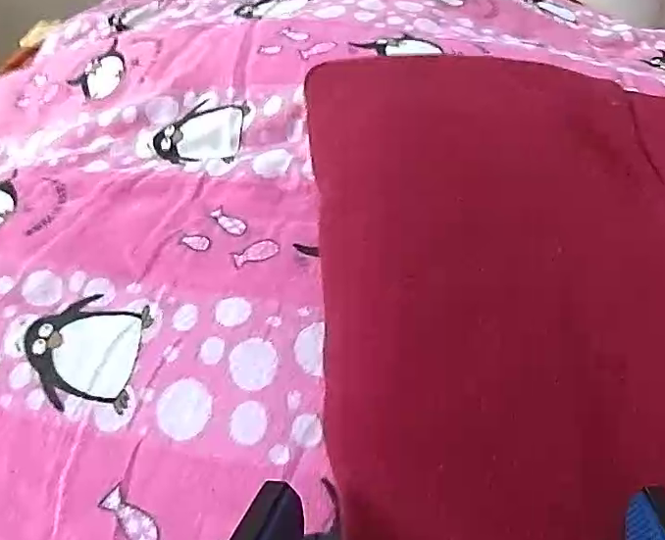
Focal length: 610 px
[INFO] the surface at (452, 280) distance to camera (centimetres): 14.9
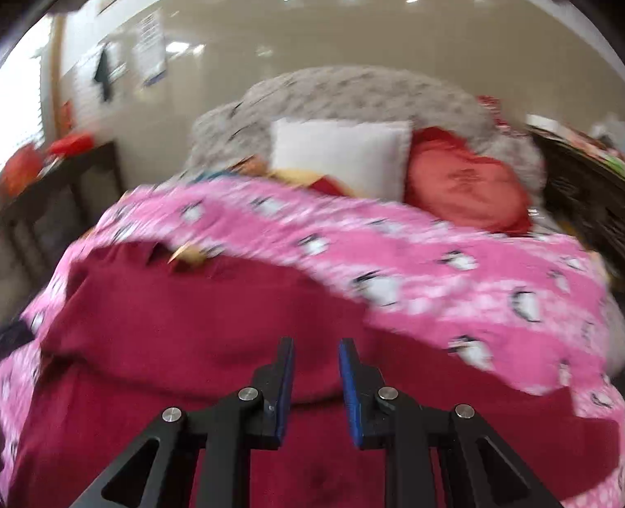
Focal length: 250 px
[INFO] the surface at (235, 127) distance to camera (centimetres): 79.5
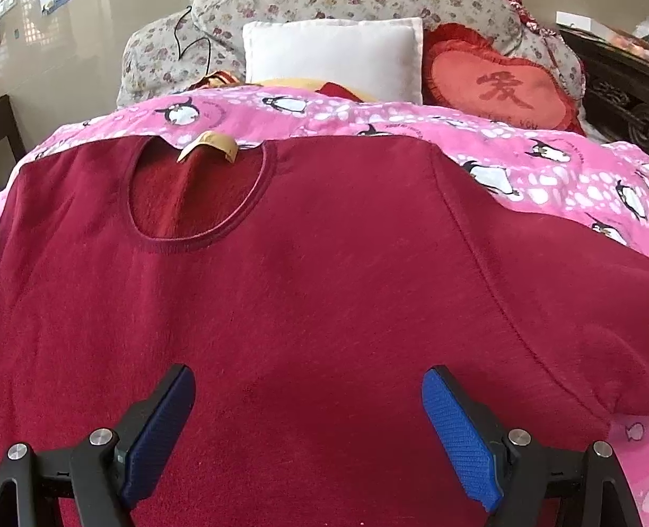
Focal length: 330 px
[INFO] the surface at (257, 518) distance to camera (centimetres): 8.9
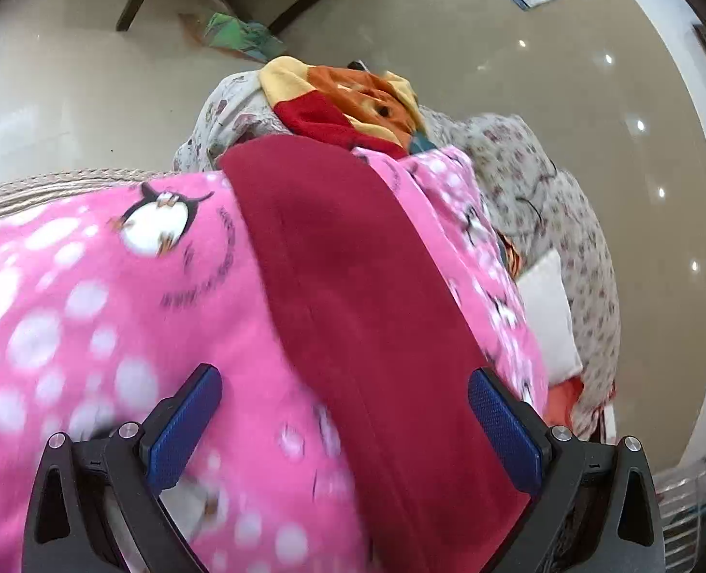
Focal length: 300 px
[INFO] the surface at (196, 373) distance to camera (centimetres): 8.6
